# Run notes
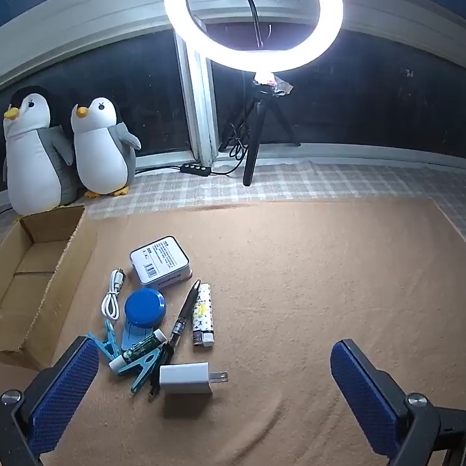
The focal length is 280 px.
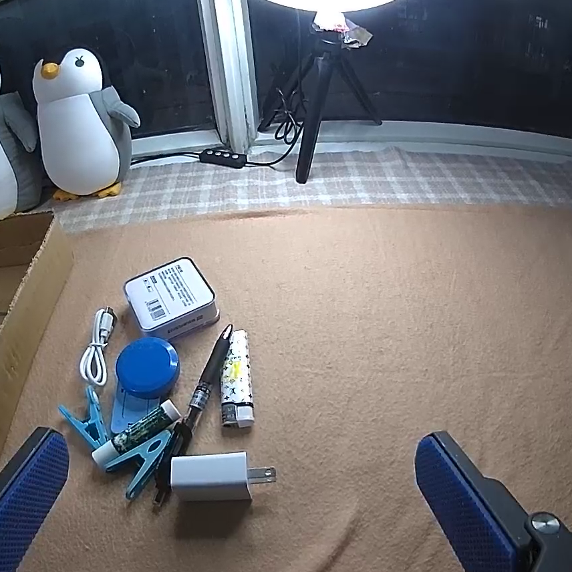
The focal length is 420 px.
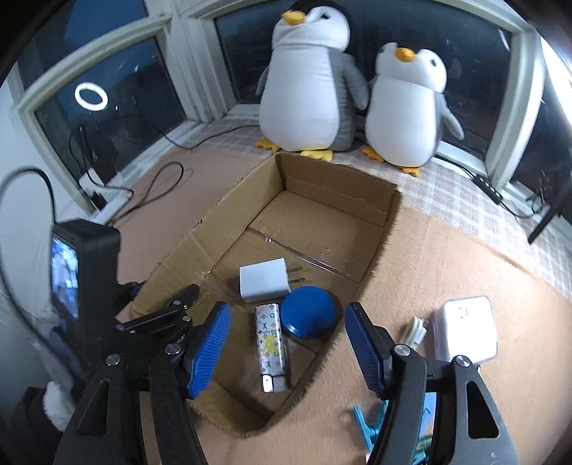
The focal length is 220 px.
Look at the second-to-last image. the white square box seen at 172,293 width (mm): 72
